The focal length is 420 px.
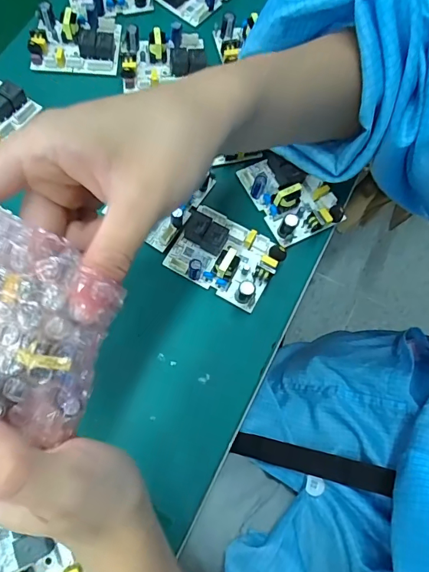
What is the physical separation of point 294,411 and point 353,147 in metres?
0.293

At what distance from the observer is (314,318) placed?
3.832ft

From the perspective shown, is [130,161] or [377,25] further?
[377,25]

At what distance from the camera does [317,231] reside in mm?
348

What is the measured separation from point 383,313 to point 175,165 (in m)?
1.146

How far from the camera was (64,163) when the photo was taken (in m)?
0.171

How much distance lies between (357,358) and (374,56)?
1.029ft

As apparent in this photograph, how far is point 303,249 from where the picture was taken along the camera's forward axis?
352 mm

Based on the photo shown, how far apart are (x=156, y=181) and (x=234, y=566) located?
13.40 inches

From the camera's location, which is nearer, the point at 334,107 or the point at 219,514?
the point at 334,107

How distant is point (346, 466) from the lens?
0.414m

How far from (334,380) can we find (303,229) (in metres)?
0.205

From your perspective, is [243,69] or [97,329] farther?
[243,69]

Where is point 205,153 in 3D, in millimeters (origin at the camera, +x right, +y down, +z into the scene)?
(-5, -61, 195)

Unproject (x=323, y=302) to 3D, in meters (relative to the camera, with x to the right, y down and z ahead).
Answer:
(0.297, 0.046, 1.188)

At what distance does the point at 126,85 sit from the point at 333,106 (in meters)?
0.200

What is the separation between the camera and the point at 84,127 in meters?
0.169

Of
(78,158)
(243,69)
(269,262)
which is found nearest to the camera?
(78,158)

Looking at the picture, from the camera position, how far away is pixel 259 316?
0.329 metres

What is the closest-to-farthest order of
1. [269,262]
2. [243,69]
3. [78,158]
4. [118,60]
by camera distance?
[78,158] → [243,69] → [269,262] → [118,60]

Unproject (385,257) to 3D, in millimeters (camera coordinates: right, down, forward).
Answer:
(501, -84, 1299)

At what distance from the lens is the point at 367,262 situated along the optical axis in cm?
128.0

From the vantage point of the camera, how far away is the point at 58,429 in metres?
0.179
